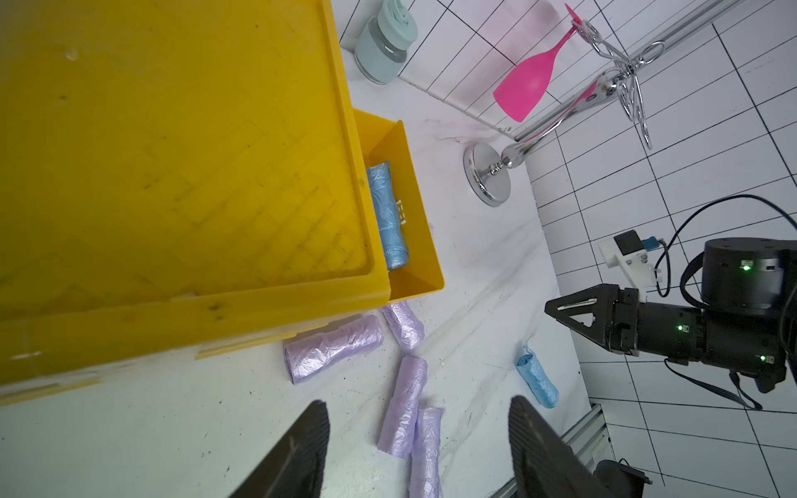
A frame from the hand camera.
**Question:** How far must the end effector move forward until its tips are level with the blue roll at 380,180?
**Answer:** 23.9 cm

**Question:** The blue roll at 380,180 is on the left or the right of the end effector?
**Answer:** left

